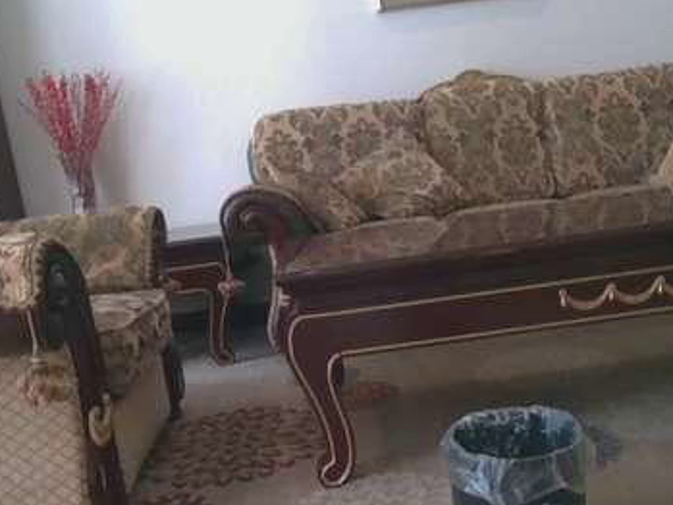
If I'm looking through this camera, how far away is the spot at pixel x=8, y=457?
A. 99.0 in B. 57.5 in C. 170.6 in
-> B
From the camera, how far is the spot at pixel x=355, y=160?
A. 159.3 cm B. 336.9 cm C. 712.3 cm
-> B
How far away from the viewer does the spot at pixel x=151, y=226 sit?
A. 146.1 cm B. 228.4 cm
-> B
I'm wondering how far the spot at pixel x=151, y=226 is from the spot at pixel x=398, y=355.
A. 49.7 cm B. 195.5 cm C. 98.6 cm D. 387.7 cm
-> C
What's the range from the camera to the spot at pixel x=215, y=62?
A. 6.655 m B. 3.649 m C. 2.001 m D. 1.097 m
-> B
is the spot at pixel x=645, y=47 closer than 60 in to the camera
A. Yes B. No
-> B
